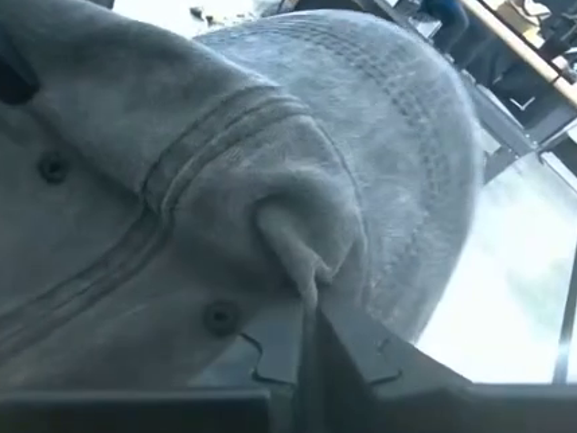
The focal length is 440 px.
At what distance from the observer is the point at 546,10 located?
224.5 cm

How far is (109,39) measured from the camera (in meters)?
0.12

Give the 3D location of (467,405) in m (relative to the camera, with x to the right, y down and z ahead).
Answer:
(0.016, 0.017, 0.039)

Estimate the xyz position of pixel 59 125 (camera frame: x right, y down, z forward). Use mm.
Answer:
(-65, -26, 120)

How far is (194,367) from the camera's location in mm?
116

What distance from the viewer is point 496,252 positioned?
2734mm

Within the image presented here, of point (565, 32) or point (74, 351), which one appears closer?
point (74, 351)

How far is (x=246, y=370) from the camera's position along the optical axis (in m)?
0.06

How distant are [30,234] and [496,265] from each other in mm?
2836

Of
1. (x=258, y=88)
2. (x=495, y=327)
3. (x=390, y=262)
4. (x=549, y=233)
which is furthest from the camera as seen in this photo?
(x=549, y=233)

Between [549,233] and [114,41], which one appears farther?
[549,233]

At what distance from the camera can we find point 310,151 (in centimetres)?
11.3

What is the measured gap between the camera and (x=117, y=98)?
0.12m

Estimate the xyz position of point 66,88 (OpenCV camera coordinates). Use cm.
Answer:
(-6.3, -3.6, 12.1)

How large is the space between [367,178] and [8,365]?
4.43 inches

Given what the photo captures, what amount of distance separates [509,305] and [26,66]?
2677mm

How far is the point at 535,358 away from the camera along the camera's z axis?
223.9 cm

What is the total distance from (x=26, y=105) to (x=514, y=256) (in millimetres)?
3102

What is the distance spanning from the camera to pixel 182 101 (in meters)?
0.11

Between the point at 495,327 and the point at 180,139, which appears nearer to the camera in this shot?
the point at 180,139

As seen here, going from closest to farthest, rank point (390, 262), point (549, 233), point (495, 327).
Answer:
point (390, 262)
point (495, 327)
point (549, 233)

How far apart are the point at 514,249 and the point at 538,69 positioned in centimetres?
116.8
